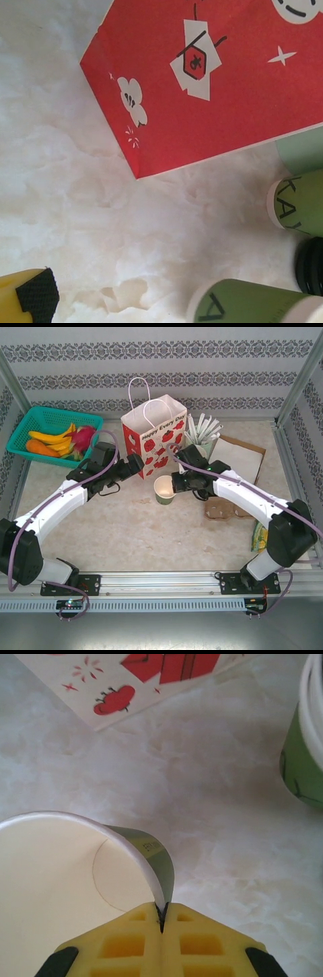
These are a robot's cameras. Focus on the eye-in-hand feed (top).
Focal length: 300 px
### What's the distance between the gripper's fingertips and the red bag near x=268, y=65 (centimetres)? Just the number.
8.9

